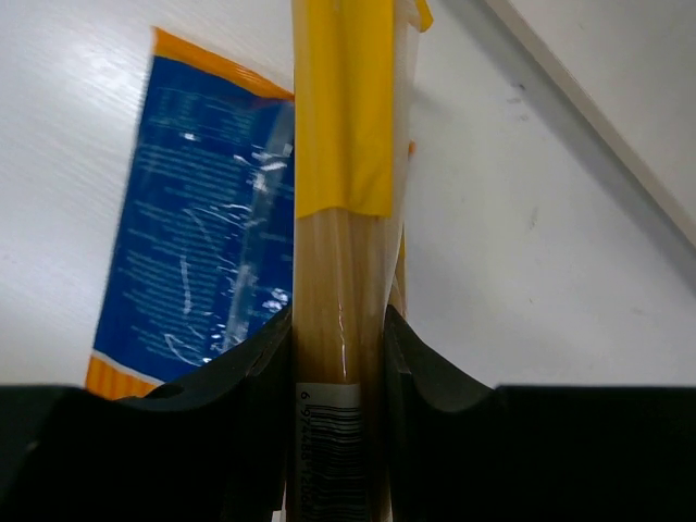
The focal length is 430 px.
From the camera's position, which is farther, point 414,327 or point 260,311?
point 414,327

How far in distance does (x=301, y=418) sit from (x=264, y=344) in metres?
0.023

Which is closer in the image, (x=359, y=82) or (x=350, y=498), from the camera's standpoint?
(x=350, y=498)

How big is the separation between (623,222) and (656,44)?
0.439ft

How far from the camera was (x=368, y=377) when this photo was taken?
0.376ft

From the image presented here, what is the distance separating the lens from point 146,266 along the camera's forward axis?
0.268m

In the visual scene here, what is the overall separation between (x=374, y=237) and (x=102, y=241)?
244 millimetres

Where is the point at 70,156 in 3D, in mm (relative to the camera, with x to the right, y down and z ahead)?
(-192, -68, 281)

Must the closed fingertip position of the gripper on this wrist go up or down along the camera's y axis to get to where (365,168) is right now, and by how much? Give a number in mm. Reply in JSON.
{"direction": "up", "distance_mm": 46}

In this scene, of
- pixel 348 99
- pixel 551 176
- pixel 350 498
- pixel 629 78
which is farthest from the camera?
pixel 551 176

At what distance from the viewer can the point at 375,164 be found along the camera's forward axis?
4.98 inches

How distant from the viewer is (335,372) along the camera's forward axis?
0.112 metres

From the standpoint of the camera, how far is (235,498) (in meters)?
0.069

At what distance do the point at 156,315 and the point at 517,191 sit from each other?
0.875ft

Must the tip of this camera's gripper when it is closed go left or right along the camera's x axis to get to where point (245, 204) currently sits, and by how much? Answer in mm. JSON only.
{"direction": "left", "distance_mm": 61}

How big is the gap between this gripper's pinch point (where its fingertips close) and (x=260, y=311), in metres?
0.129

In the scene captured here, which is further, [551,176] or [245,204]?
[551,176]

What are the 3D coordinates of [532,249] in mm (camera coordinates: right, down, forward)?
(134, -6, 327)

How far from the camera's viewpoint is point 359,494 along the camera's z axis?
0.351 feet

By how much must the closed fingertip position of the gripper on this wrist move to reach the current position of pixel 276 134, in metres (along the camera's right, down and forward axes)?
(-0.042, -0.092, 0.101)

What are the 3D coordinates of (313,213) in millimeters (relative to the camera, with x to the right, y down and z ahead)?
(-12, -13, 121)

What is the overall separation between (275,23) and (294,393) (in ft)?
0.866

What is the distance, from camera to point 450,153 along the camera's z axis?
0.311 meters

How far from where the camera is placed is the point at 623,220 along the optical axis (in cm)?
33.3

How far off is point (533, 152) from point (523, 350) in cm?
15.4

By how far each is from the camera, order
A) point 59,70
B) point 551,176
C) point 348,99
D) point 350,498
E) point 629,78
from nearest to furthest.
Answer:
1. point 350,498
2. point 348,99
3. point 629,78
4. point 59,70
5. point 551,176

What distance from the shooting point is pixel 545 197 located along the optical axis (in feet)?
1.060
